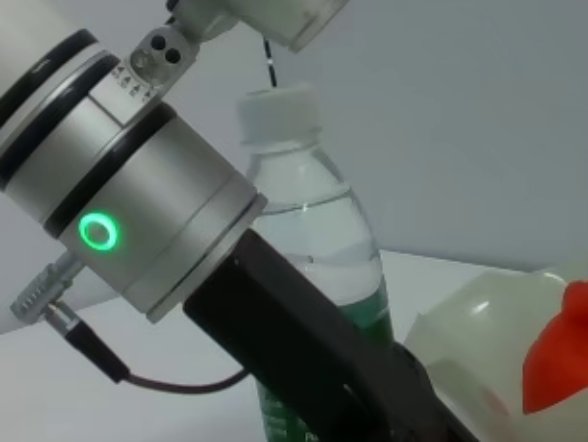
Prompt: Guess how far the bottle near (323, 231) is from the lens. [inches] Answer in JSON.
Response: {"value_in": 17.5}

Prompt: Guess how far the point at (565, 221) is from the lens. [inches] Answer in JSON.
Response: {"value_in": 29.9}

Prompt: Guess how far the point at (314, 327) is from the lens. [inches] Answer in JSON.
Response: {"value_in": 14.6}

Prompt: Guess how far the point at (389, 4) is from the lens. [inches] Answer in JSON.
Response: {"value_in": 33.6}

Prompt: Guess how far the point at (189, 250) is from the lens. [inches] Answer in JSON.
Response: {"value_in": 14.2}

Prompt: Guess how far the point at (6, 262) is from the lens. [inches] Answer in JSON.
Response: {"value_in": 36.2}

